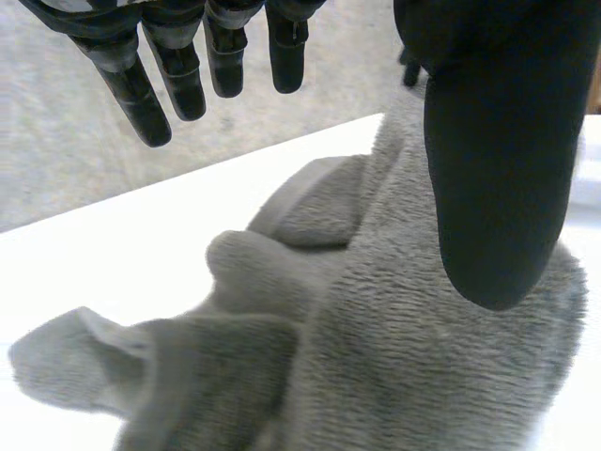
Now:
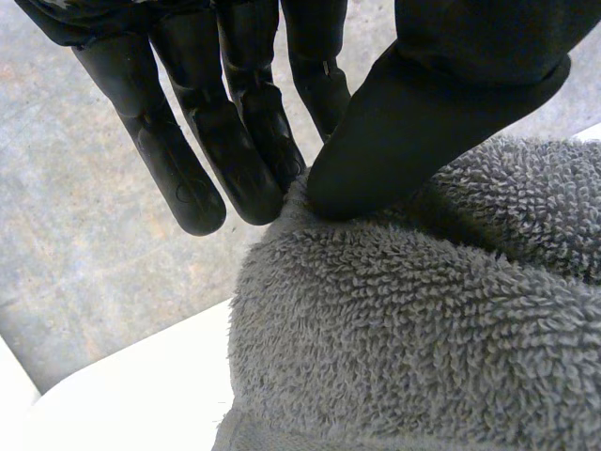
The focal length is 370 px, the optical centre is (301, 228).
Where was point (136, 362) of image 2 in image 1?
out of view
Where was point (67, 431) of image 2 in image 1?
out of view
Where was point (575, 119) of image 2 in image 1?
[325, 117]
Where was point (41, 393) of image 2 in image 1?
out of view
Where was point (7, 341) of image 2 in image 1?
out of view
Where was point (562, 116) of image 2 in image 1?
[315, 112]
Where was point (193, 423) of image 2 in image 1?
out of view
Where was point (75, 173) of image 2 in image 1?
out of view
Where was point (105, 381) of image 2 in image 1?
out of view
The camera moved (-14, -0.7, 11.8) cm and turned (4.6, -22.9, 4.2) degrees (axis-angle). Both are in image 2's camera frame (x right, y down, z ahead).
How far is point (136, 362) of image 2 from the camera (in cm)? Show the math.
Same point in image 1: out of view, so can't triangulate
Estimated depth ≈ 49.9 cm
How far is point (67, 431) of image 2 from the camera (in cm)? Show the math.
Same point in image 1: out of view, so can't triangulate
Estimated depth ≈ 39.8 cm
